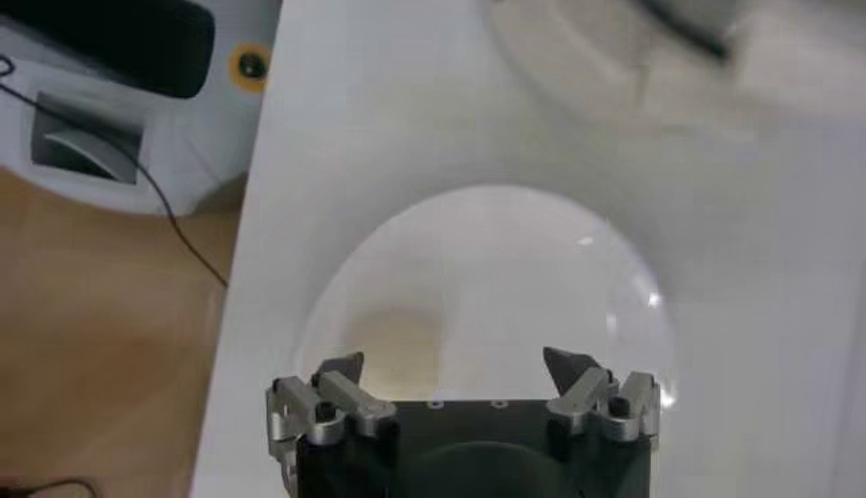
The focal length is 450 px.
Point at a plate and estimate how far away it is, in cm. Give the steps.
Position in the image: (543, 272)
Opposite edges: (326, 289), (658, 299)
Size in pixels = √((658 − 326)² + (299 − 289)²) = 332 px
Real size ≈ 27.1 cm
Depth = focal length × real size ÷ size in pixels = 450 × 27.1 ÷ 332 = 36.7 cm
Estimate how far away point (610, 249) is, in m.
0.369
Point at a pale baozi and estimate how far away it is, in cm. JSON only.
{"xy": [394, 345], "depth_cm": 35.2}
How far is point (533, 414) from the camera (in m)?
0.159
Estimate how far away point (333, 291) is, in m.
0.323
